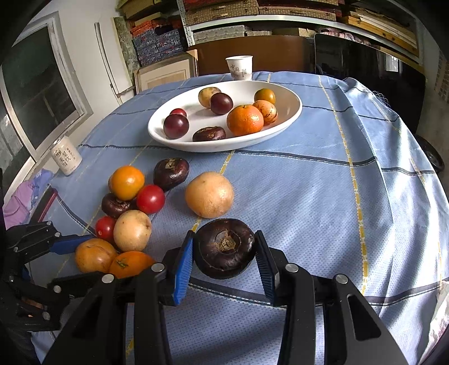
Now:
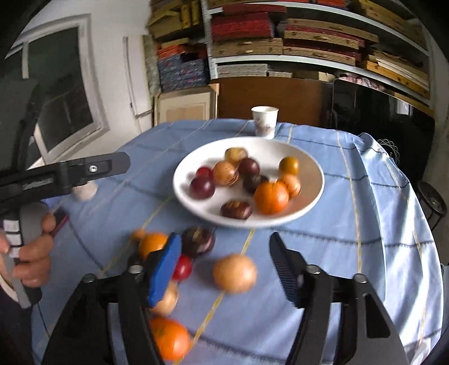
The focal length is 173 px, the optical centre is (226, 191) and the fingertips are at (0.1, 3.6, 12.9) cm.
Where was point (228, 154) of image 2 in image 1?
[201, 95]
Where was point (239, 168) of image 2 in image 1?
[212, 103]
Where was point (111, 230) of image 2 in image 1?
[93, 188]
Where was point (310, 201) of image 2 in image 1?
[287, 119]
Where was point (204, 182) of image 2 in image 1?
[176, 119]
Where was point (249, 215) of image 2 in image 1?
[221, 138]
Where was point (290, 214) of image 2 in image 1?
[267, 133]
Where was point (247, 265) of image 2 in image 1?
[220, 180]
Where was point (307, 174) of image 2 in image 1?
[284, 103]
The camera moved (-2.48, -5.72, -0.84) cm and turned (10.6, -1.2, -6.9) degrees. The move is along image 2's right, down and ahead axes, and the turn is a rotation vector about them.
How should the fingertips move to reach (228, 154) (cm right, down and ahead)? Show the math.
Same point in image 1: (201, 95)
Lens distortion: too large to triangulate
Depth ≈ 32.0 cm
Right of the camera ≈ 0.5 cm
Down from the camera ≈ -7.0 cm
Offset = (right, down, depth) - fingertips = (0.5, -7.0, 32.0) - (0.1, 3.6, 12.9) = (0.4, -10.6, 19.1) cm
Would the fingertips close on that exact spot? no
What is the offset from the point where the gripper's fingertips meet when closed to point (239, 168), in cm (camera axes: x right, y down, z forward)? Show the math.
Same point in image 1: (212, 103)
Lens distortion: too large to triangulate
Depth ≈ 29.9 cm
Right of the camera ≈ 2.4 cm
Down from the camera ≈ -4.0 cm
Offset = (right, down, depth) - fingertips = (2.4, -4.0, 29.9) - (0.1, 3.6, 12.9) = (2.3, -7.6, 17.0) cm
Would the fingertips close on that exact spot? no
